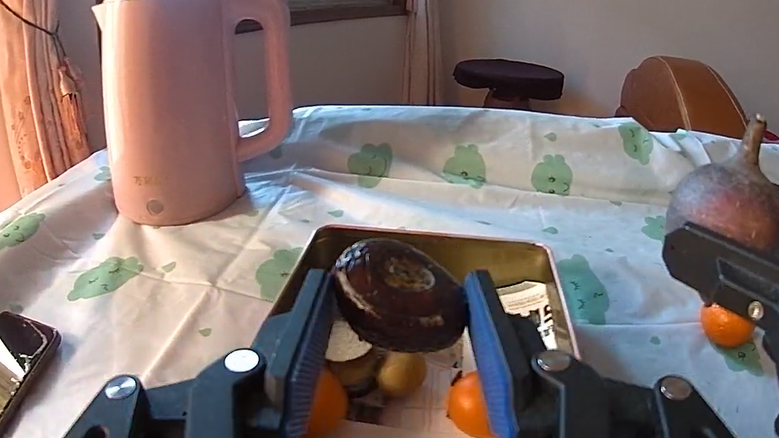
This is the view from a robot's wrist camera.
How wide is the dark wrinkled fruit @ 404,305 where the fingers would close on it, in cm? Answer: Around 4.1 cm
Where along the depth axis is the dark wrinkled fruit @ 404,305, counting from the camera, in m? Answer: Around 0.107 m
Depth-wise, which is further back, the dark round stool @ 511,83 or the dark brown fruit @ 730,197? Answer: The dark round stool
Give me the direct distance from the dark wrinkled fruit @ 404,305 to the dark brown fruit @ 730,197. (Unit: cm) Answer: Around 10.2 cm
